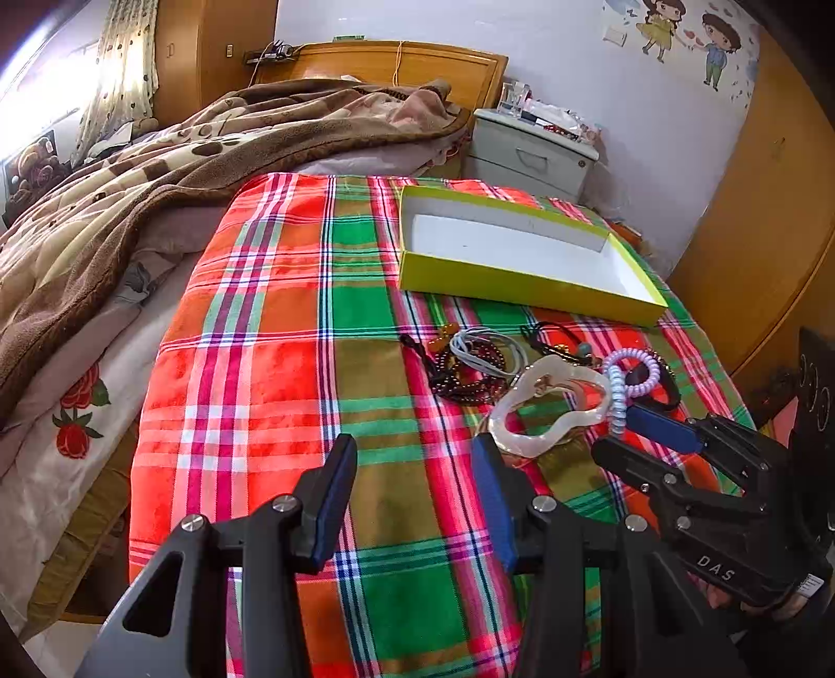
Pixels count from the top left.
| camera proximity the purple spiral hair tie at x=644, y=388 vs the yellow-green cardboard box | The purple spiral hair tie. |
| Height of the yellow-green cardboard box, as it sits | 3.4 cm. |
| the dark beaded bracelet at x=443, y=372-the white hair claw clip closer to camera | The white hair claw clip. |
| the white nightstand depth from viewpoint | 81.0 cm. |
